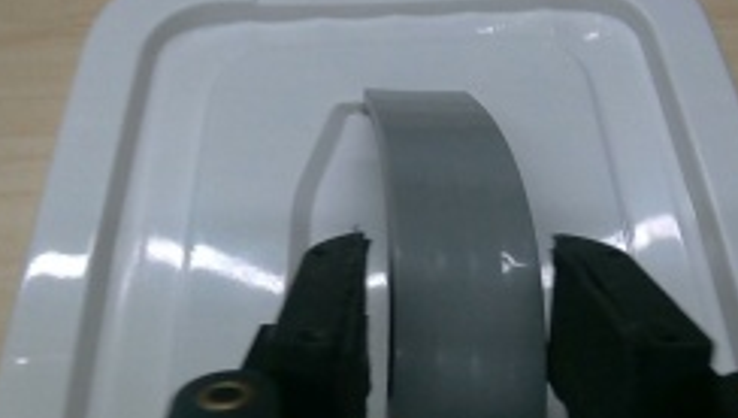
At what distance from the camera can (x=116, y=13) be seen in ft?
0.617

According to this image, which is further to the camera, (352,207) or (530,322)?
(352,207)

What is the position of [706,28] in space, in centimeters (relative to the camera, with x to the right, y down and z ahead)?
(9.3, -5.0, 17.9)

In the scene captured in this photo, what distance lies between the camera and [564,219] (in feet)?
0.517

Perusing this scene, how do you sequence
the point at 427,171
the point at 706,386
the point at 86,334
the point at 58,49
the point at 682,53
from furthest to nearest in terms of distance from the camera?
1. the point at 58,49
2. the point at 682,53
3. the point at 86,334
4. the point at 427,171
5. the point at 706,386

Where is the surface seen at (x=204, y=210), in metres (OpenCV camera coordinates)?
(-0.040, 0.001, 0.164)

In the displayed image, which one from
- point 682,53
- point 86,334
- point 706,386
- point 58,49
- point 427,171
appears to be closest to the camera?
point 706,386

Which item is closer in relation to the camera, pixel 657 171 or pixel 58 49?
pixel 657 171

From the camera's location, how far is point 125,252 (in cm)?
16.1

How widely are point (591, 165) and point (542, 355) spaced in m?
0.090

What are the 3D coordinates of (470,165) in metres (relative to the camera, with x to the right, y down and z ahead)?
(0.016, -0.007, 0.105)

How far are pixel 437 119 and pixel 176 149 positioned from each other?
0.081 metres

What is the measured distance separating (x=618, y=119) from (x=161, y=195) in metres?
0.119

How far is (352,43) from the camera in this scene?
7.33 inches

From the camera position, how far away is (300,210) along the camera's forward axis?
163 mm

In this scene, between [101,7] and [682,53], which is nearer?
[682,53]

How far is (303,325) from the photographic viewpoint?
0.076 m

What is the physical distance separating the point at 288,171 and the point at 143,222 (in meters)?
0.037

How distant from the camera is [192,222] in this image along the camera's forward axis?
0.533 feet

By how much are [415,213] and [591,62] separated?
0.354ft

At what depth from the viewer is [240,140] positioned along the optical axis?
0.173 m

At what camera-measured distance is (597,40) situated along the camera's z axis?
0.599 feet
